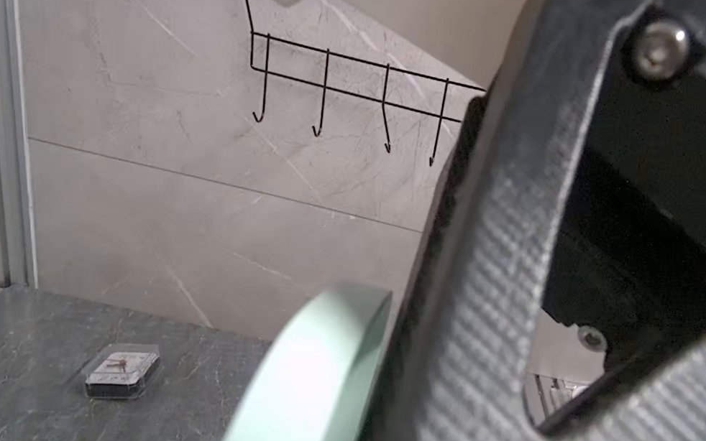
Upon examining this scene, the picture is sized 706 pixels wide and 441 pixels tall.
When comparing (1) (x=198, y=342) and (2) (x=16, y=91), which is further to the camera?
(2) (x=16, y=91)

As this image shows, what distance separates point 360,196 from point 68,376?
38.7cm

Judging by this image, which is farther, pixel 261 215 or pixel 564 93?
pixel 261 215

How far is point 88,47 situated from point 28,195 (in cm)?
22.0

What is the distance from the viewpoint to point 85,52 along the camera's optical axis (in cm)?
71.3

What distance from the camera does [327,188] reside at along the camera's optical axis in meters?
0.695

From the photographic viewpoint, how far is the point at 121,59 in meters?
0.706

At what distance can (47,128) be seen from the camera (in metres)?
0.753

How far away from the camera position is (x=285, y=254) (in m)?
0.737

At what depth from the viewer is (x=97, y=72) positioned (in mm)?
717

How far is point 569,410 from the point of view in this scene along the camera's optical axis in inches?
1.76

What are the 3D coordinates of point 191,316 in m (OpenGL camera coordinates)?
(-0.236, -0.141, -0.797)

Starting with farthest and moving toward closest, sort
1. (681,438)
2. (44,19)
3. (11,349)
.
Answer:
(44,19) > (11,349) > (681,438)

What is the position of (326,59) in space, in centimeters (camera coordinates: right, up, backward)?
(-2.5, 18.6, -64.5)

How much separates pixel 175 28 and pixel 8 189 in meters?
0.314

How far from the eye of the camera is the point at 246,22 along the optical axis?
65.7 centimetres

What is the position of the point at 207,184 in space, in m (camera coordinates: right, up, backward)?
(-0.190, 0.043, -0.731)

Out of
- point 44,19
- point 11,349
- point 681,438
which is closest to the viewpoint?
point 681,438

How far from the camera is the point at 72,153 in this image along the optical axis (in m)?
0.758

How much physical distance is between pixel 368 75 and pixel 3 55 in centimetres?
44.9

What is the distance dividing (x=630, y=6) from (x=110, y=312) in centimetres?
77.0

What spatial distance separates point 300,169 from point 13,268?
1.431 ft

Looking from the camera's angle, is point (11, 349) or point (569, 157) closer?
point (569, 157)
